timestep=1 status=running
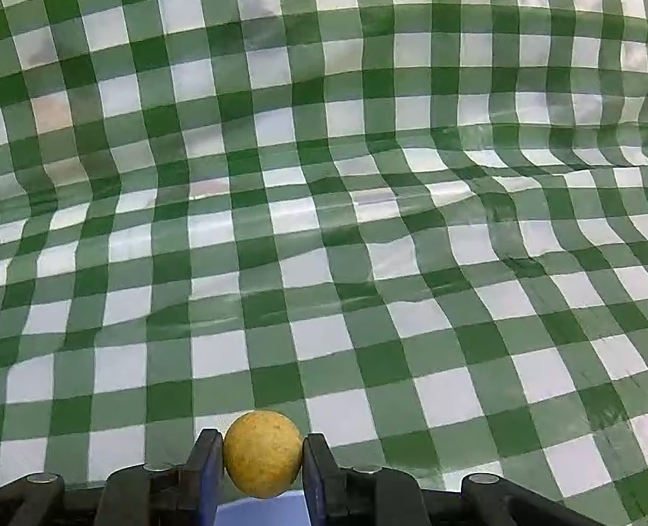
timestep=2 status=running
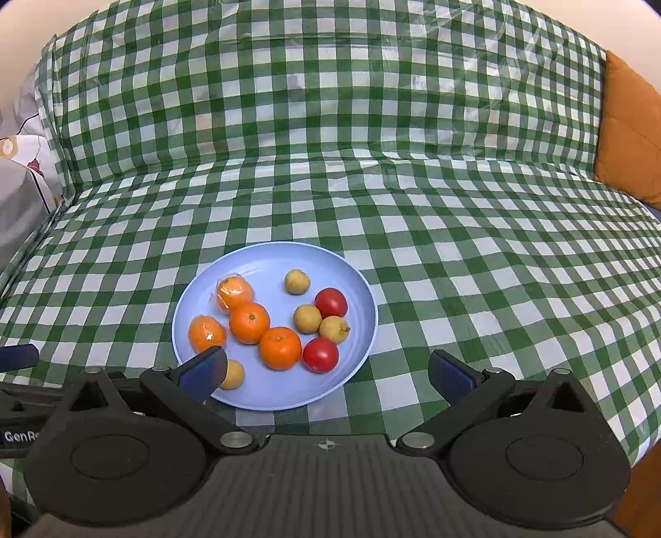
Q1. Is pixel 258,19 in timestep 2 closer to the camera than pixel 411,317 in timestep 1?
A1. no

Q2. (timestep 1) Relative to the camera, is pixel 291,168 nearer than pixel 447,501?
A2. no

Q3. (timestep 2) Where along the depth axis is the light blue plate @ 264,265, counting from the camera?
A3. 13.8 inches

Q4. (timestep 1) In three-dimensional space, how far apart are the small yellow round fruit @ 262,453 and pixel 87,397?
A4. 7.9 inches

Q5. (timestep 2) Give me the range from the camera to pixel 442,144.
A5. 22.8 inches

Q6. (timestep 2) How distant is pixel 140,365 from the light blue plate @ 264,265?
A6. 7.0 inches

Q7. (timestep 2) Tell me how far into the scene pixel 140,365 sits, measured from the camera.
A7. 10.2 inches

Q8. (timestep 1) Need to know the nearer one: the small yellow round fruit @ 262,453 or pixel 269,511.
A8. the small yellow round fruit @ 262,453

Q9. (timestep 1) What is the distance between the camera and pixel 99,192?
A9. 16.8 inches

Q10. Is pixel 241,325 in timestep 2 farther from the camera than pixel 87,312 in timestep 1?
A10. no

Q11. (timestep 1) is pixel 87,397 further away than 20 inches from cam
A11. no

